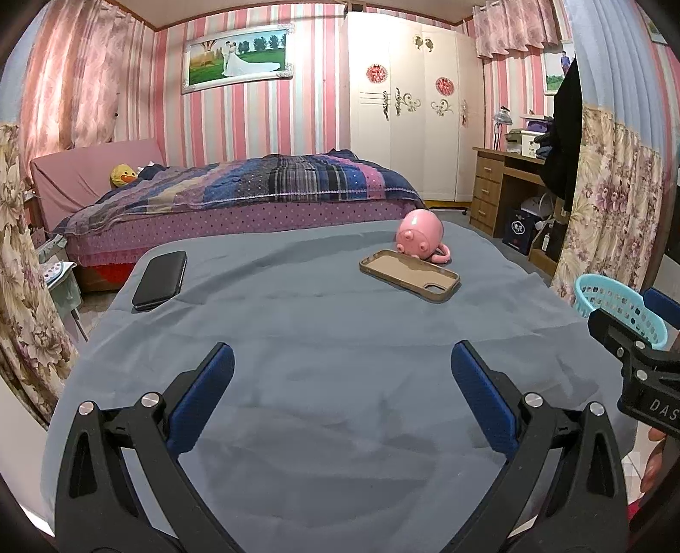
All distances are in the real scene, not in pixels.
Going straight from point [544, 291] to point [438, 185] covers 257.7 centimetres.
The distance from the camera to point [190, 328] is 28.2 centimetres.
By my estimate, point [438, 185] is 259.5 centimetres from the camera.
